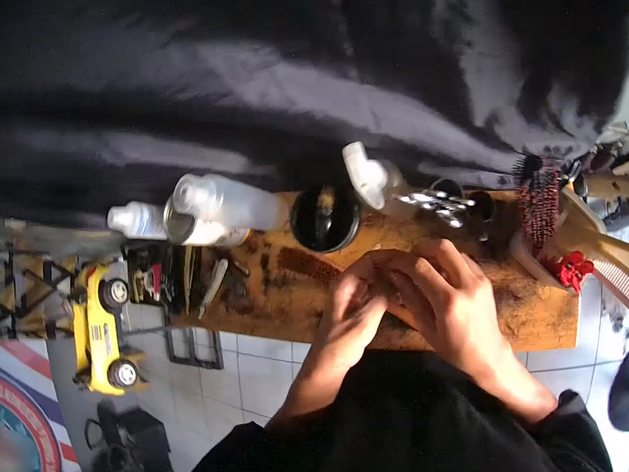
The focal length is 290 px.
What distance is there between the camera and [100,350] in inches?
42.18

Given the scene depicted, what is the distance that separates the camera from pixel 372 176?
0.818ft

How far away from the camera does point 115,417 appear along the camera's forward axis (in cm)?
192.6

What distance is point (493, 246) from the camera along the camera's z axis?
33.5 centimetres

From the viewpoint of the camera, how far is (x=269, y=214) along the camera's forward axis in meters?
0.478

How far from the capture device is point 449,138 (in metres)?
0.245

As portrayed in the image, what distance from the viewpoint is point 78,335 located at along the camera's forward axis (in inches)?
42.71

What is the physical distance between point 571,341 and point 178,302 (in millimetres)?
725

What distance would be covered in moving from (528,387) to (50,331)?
2.852 meters

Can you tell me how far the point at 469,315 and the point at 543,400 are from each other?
0.184 metres

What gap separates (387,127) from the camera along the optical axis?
23.2 centimetres

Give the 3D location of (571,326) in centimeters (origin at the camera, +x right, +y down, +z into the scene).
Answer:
(35.7, 11.3, 27.2)

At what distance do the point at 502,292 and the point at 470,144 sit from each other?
203 mm

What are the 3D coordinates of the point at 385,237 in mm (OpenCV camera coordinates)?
(101, 1, 407)

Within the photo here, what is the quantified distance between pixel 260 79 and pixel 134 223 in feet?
1.292

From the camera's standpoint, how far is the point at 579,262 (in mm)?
204

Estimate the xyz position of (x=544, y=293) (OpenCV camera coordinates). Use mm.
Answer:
(311, 69, 297)
